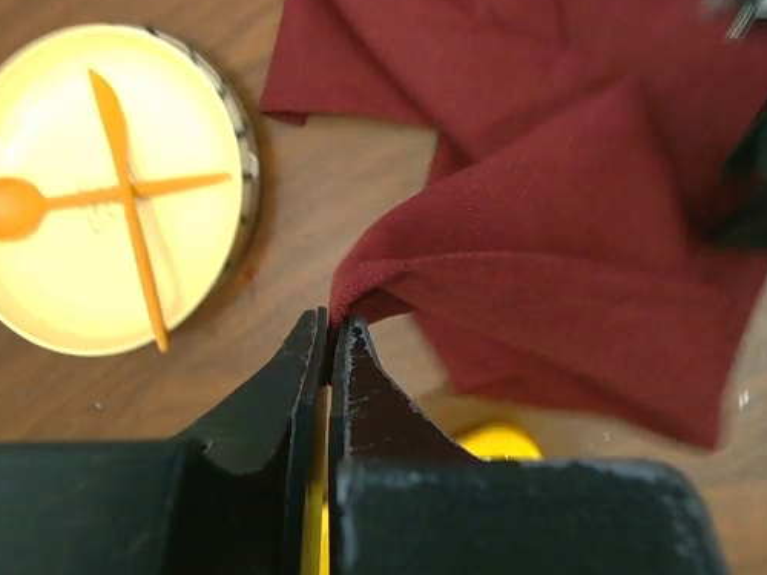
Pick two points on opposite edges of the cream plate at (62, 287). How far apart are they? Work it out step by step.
Real size: about 20.1 cm
Edge pixels: (95, 26), (95, 354)
Apparent size = 354 - 26 = 328 px
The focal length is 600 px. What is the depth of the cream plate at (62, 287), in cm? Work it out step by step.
Distance = focal length * real size / apparent size = 600 * 20.1 / 328 = 36.8 cm
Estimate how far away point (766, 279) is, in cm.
31.4
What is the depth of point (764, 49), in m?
0.318
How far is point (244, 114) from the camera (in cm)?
37.2
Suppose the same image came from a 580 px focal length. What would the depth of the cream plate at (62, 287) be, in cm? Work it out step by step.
Distance = focal length * real size / apparent size = 580 * 20.1 / 328 = 35.5 cm
